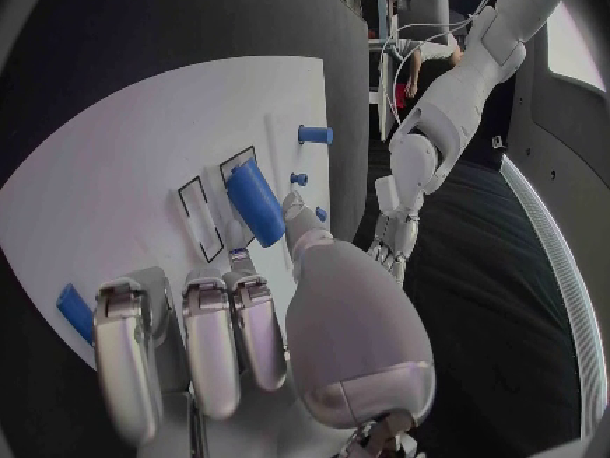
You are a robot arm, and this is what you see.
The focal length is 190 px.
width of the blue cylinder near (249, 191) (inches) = 1.2
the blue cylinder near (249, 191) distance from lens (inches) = 5.9
